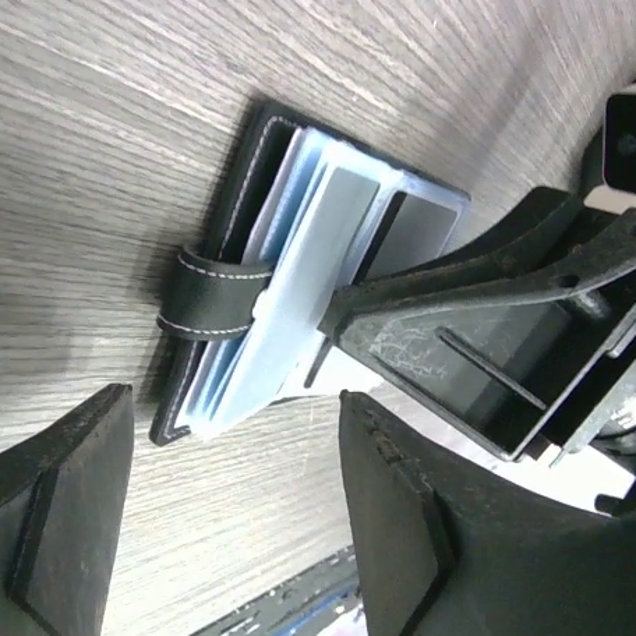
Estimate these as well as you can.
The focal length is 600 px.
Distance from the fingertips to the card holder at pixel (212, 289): 1.1 inches.
